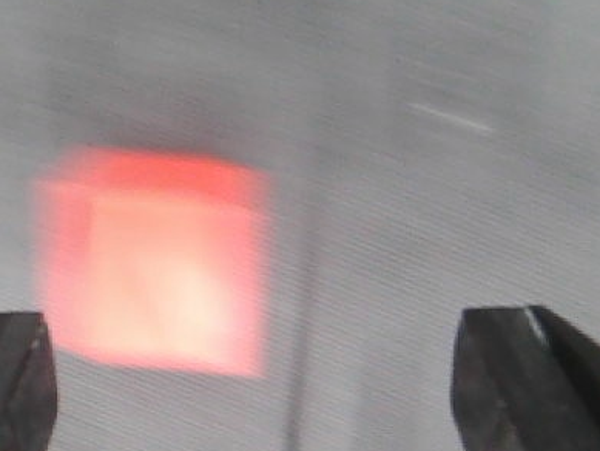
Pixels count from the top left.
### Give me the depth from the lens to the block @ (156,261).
In camera coordinates, the block @ (156,261) has a depth of 6.5 inches.

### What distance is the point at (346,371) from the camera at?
The estimated depth of the point at (346,371) from the camera is 8.1 inches.

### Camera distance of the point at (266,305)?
The distance from the camera to the point at (266,305) comes out to 8.1 inches.

